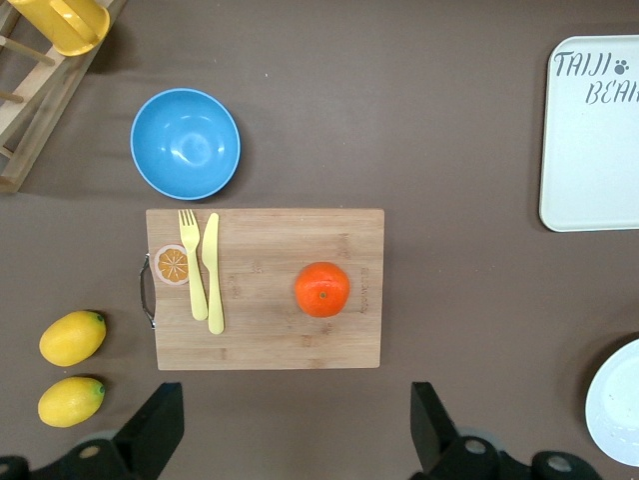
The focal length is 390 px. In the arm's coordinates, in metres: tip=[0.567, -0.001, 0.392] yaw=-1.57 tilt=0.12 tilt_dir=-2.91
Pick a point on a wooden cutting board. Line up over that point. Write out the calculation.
Wooden cutting board: pixel (267, 244)
Going straight down, the gripper lands at: (307, 234)
Error right in the image: about -0.057 m
Error up in the image: about -0.012 m
Image right, in the arm's axes = (cos(yaw), sin(yaw)) = (cos(-1.57), sin(-1.57)) = (0.001, -1.000)
Image up, in the arm's axes = (-sin(yaw), cos(yaw)) = (1.000, 0.001)
Move = error right * image right + error up * image up = -0.057 * (0.001, -1.000) + (-0.012) * (1.000, 0.001) = (-0.012, 0.057) m
Target = tip + move = (0.567, -0.001) + (-0.012, 0.057) = (0.555, 0.056) m
Length of the move = sqrt((-0.012)^2 + 0.057^2) = 0.058 m
Lined up already (within 0.02 m)? 0.058 >= 0.02, so no
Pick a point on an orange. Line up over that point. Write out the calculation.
Orange: pixel (322, 285)
Going straight down, the gripper lands at: (307, 234)
Error right in the image: about 0.018 m
Error up in the image: about -0.054 m
Image right, in the arm's axes = (cos(yaw), sin(yaw)) = (cos(-1.57), sin(-1.57)) = (0.001, -1.000)
Image up, in the arm's axes = (-sin(yaw), cos(yaw)) = (1.000, 0.001)
Move = error right * image right + error up * image up = 0.018 * (0.001, -1.000) + (-0.054) * (1.000, 0.001) = (-0.054, -0.018) m
Target = tip + move = (0.567, -0.001) + (-0.054, -0.018) = (0.513, -0.019) m
Length of the move = sqrt((-0.054)^2 + (-0.018)^2) = 0.057 m
Lined up already (within 0.02 m)? 0.057 >= 0.02, so no
